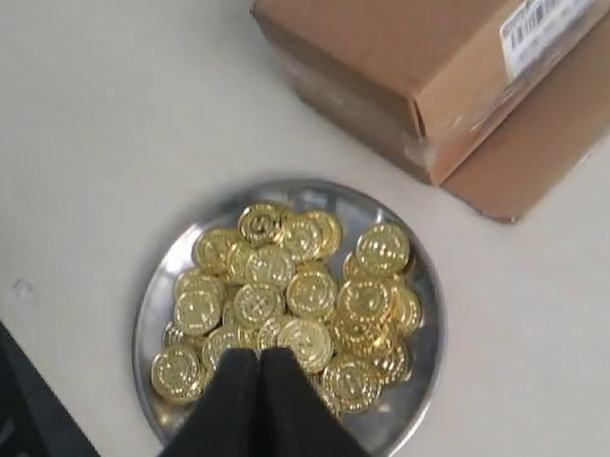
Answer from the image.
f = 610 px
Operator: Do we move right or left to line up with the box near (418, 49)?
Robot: Right for the box near (418, 49).
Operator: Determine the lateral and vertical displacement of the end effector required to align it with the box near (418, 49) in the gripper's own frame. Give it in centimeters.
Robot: You'd move 8.8 cm to the right and 4.7 cm up.
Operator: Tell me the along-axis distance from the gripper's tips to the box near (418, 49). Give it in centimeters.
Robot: Looks like 23.0 cm.
